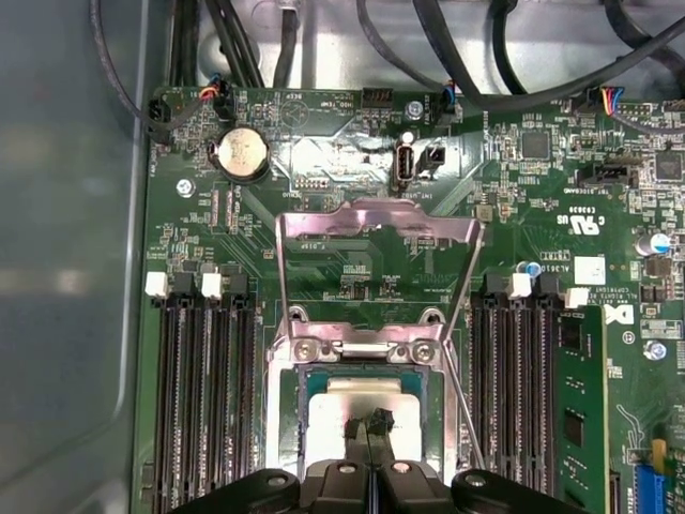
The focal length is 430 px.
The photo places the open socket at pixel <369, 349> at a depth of 16.8 centimeters.
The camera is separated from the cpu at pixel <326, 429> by 16.2 centimeters.
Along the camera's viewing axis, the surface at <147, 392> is 16.8 centimeters out.
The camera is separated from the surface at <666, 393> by 17.5 centimeters.
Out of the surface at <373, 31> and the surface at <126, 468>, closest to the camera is the surface at <373, 31>.
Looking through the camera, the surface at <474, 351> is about 17.2 centimeters away.
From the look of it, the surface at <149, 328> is 16.9 centimeters from the camera.
